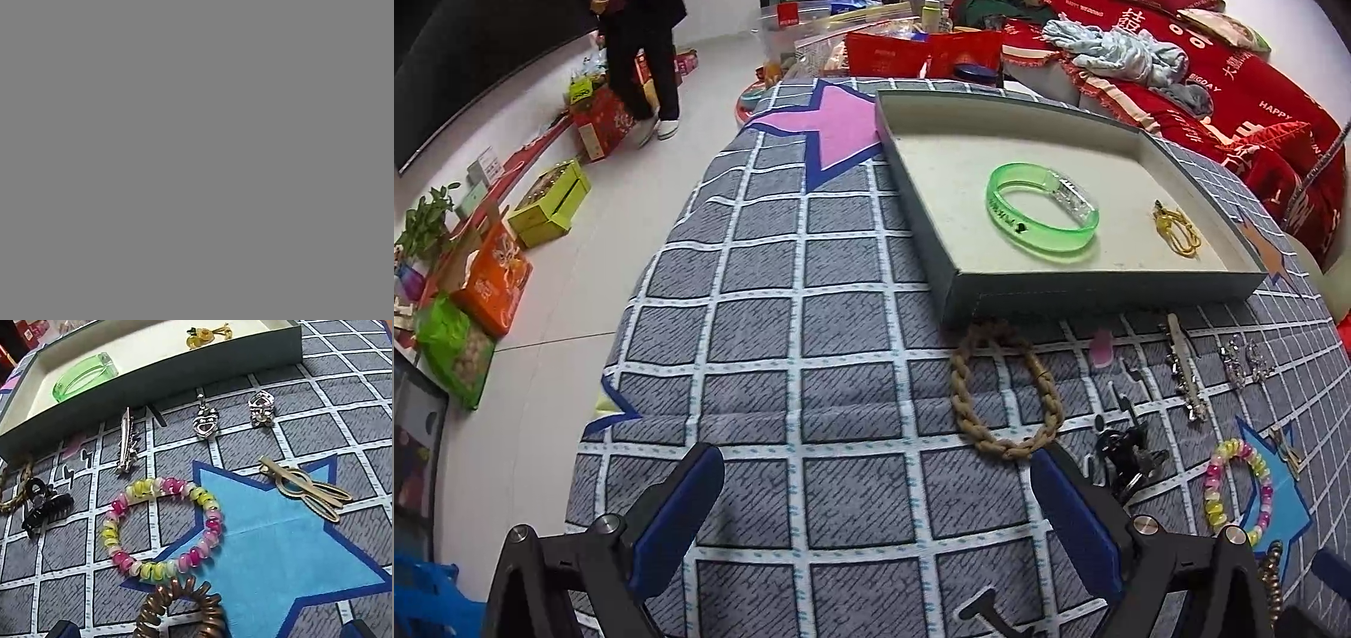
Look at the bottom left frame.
From the camera's viewpoint, the closer of point <183, 360> and point <368, 484> is point <368, 484>.
How much farther point <360, 367> is than point <335, 632> from the camera: 11.0 centimeters.
The distance from the camera to point <16, 630> is 15.3 centimeters.
From where the picture was taken, point <271, 404> is about 20.8 centimeters away.
